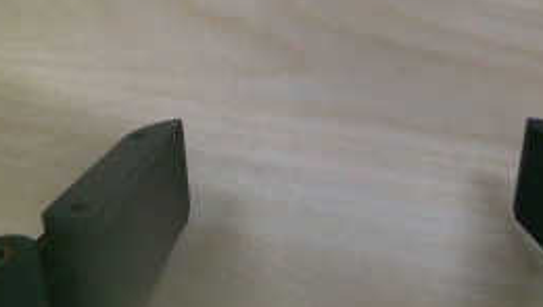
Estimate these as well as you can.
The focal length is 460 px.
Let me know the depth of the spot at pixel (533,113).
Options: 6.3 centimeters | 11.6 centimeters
11.6 centimeters
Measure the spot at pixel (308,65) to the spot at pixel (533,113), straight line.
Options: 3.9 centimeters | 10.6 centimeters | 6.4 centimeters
6.4 centimeters
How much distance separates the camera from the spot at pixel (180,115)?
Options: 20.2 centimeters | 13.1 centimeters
13.1 centimeters
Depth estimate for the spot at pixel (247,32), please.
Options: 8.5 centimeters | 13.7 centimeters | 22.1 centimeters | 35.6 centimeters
13.7 centimeters
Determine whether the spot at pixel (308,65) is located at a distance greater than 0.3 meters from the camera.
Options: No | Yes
No
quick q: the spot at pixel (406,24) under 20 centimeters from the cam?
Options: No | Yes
Yes
